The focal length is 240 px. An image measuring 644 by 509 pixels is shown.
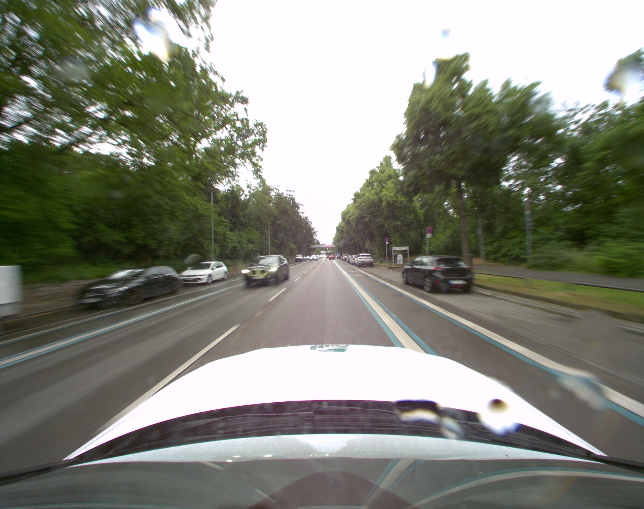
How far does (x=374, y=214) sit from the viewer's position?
25.6 meters

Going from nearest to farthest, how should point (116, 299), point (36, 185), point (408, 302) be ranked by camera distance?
point (408, 302) < point (116, 299) < point (36, 185)

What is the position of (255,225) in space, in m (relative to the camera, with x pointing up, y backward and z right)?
(4.58, -40.04, -11.82)

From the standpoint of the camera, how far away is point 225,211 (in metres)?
34.9

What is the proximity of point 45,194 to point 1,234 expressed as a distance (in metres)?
2.27

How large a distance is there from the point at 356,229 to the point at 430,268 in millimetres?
36081

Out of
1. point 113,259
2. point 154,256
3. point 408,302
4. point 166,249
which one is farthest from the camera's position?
point 154,256

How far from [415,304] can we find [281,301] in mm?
4156

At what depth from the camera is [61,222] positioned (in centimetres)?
972

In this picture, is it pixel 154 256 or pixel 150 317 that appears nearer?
pixel 150 317

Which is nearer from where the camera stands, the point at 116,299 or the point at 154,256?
the point at 116,299

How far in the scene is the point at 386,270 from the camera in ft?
74.3

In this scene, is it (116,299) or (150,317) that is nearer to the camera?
(150,317)

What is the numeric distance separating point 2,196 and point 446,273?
15520 millimetres

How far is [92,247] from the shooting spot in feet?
54.8

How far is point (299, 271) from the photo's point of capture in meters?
23.3

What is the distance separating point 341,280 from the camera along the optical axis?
14.1m

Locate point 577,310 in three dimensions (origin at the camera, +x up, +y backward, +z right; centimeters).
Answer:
(-134, -572, 597)

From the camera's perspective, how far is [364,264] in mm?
28954

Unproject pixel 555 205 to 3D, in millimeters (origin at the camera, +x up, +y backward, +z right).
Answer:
(3744, -19057, 18133)

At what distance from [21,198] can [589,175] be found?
1116 inches

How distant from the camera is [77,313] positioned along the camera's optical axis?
25.9 feet

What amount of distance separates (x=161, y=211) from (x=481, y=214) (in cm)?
2551
